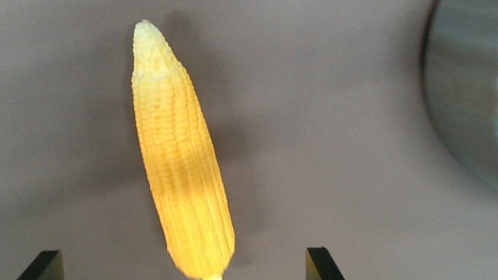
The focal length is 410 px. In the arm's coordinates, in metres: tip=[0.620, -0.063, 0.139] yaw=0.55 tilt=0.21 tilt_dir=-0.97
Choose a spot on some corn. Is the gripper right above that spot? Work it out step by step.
Corn: at (179, 155)
Where the gripper would land: (192, 145)
Error right in the picture ≈ -0.009 m
Error up in the picture ≈ -0.005 m
Picture right, in the arm's axes = (cos(yaw), sin(yaw)) = (cos(0.55), sin(0.55)) = (0.853, 0.523)
Picture up, in the arm's axes = (-sin(yaw), cos(yaw)) = (-0.523, 0.853)
Move = error right × picture right + error up × picture up = -0.009 × (0.853, 0.523) + (-0.005) × (-0.523, 0.853) = (-0.005, -0.009) m
Goal = tip + move = (0.620, -0.063) + (-0.005, -0.009) = (0.615, -0.072) m
Length of the move = √((-0.005)² + (-0.009)²) = 0.010 m
Lined up (within 0.02 m)? 0.010 < 0.02, so yes
